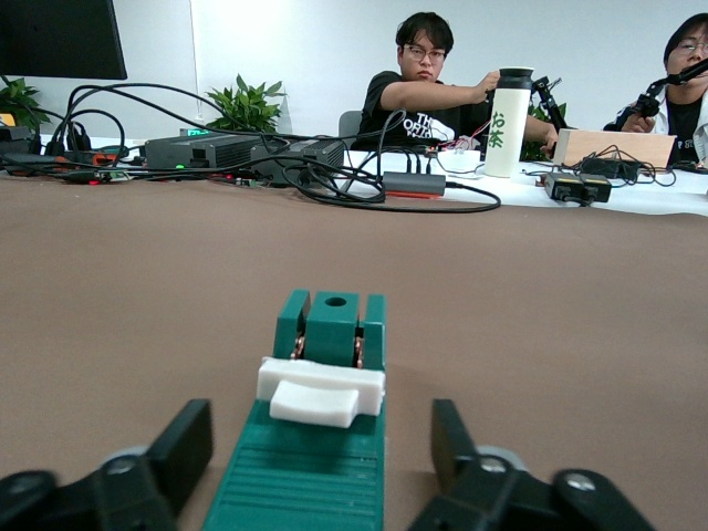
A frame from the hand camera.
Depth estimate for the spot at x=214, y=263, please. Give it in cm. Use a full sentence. The spot at x=214, y=263 has a depth from the camera of 34.4 cm.
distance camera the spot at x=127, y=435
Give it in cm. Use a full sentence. The camera sees the spot at x=127, y=435 at a depth of 16.8 cm.
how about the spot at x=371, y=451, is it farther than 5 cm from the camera Yes
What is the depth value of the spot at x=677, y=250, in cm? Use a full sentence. The spot at x=677, y=250 is at a depth of 42.8 cm.
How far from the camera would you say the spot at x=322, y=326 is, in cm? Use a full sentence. The spot at x=322, y=326 is at a depth of 15.9 cm.
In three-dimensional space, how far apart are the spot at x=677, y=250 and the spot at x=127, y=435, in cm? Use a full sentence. The distance from the spot at x=677, y=250 to the spot at x=127, y=435 is 49.6 cm.
